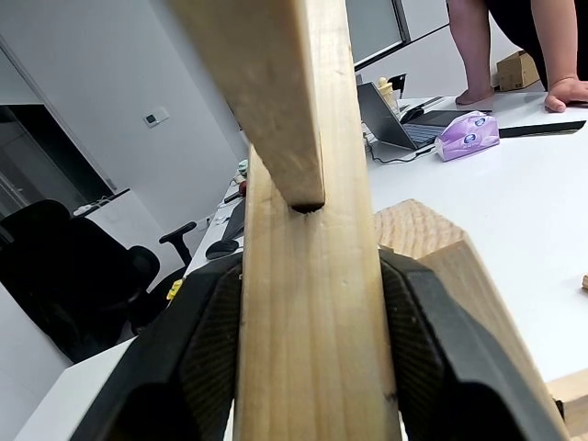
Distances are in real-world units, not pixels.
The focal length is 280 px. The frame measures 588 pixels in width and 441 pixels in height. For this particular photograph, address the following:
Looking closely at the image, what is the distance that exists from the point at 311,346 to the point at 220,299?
27 mm

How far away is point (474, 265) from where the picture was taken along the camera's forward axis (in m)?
0.12

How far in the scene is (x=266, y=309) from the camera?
79 millimetres

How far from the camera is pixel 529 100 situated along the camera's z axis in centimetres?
77.3

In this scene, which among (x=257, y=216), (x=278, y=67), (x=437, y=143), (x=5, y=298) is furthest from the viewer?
(x=5, y=298)

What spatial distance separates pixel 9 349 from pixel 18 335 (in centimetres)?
6.3

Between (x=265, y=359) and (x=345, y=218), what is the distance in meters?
0.05

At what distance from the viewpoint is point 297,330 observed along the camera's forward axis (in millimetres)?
76

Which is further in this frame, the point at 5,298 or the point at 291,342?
the point at 5,298

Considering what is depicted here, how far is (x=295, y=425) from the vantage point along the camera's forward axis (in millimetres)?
68

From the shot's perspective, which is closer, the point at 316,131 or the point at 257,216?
the point at 316,131

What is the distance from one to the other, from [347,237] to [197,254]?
83.0 centimetres

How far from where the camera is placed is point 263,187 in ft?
0.31

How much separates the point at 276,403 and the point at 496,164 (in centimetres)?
66.7

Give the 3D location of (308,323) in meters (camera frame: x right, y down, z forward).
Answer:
(0.001, 0.023, 0.076)

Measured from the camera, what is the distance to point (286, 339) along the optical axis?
2.98 inches

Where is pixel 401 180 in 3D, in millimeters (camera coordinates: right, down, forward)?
(244, -148, 700)

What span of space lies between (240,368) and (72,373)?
2.405 feet

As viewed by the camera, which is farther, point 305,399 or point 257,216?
point 257,216

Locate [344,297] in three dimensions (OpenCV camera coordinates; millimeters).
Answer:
(12, 16, 78)

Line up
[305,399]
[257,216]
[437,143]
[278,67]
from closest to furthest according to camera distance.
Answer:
[278,67] → [305,399] → [257,216] → [437,143]

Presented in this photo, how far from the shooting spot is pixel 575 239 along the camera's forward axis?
34.3 cm

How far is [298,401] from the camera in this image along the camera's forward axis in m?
0.07
